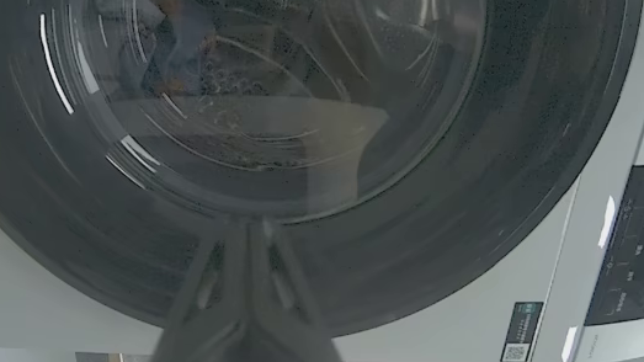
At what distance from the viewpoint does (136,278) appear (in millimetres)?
447

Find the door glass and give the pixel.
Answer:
(264, 9)

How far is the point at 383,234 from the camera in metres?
0.469

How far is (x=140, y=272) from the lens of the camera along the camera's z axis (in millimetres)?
451

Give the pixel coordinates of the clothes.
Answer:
(171, 35)

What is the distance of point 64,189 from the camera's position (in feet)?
1.442

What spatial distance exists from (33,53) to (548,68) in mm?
364

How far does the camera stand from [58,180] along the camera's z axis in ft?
1.437

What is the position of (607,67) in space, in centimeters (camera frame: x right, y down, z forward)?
(19.2, -7.8, 42.7)

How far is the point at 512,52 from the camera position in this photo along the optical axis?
440 millimetres

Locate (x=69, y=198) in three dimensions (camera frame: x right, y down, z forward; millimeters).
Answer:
(-191, 14, 442)

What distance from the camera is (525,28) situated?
0.433m

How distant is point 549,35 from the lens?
1.413 feet
